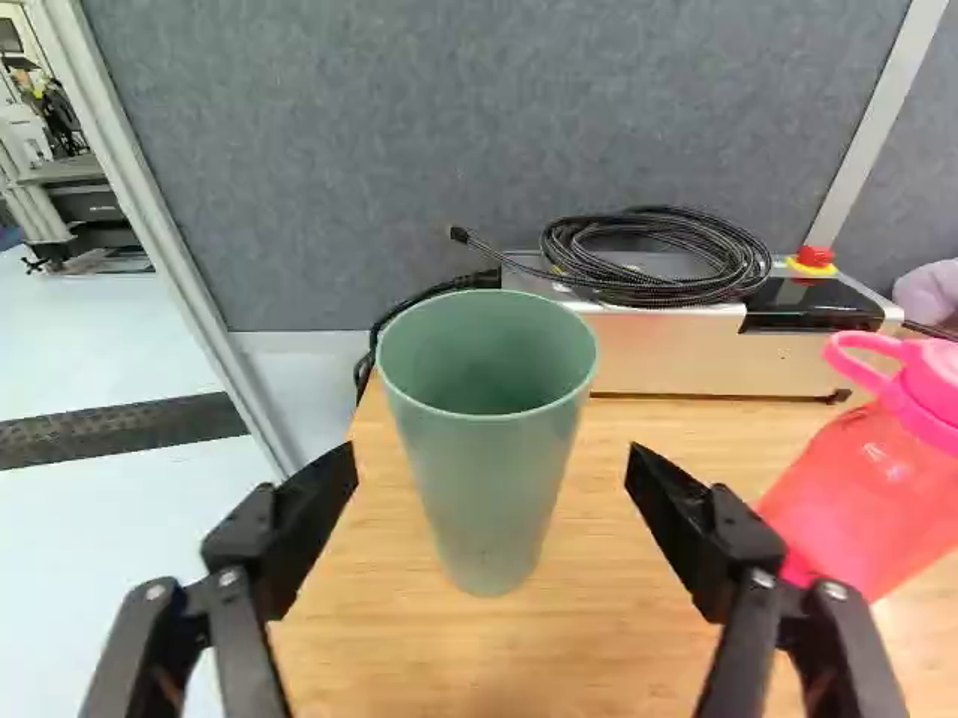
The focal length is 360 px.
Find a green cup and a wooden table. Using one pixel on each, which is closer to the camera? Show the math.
Green cup: at (487, 450), depth ≈ 11.9 cm
Wooden table: at (577, 636), depth ≈ 20.2 cm
Compare the depths: 11.9 < 20.2
Answer: green cup
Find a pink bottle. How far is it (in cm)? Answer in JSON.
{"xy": [883, 485], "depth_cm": 13.9}
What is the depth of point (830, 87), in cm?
36.3
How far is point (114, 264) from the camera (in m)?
2.310
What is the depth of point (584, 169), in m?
0.412
